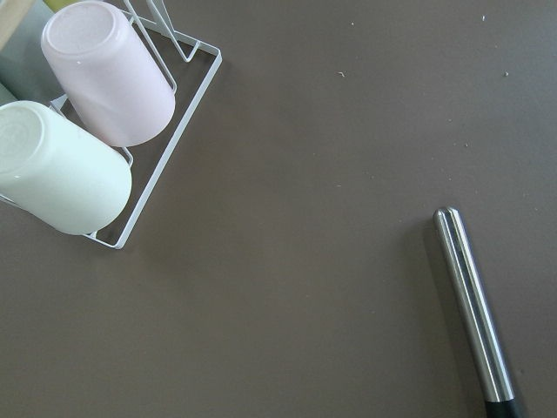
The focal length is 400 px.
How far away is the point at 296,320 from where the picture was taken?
371 millimetres

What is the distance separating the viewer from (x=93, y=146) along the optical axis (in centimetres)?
27.1

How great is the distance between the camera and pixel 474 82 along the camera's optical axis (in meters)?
0.428

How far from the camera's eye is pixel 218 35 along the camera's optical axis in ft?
1.448

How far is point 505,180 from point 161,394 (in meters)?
0.383

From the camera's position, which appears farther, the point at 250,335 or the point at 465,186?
the point at 465,186

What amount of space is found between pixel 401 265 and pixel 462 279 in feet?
0.176

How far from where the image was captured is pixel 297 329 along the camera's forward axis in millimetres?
369

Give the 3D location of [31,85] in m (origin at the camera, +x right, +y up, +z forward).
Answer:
(-0.186, 0.095, 0.304)

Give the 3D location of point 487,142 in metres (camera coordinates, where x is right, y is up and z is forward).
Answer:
(0.213, 0.070, 0.412)

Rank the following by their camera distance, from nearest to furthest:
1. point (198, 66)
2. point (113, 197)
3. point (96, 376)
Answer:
point (113, 197) → point (96, 376) → point (198, 66)

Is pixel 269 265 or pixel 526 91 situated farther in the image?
pixel 526 91

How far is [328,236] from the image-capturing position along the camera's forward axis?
38.9 cm

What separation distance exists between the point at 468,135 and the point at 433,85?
0.210 feet

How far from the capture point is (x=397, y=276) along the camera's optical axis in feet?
1.248

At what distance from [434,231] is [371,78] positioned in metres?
0.172

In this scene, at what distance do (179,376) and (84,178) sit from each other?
0.197 metres

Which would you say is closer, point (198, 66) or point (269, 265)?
point (269, 265)

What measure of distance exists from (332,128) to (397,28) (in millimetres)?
141

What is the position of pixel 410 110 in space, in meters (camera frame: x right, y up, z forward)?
(0.136, 0.105, 0.421)

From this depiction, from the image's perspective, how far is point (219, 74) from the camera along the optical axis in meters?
0.430

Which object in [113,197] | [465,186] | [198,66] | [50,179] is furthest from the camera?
[198,66]

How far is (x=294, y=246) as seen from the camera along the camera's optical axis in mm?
387
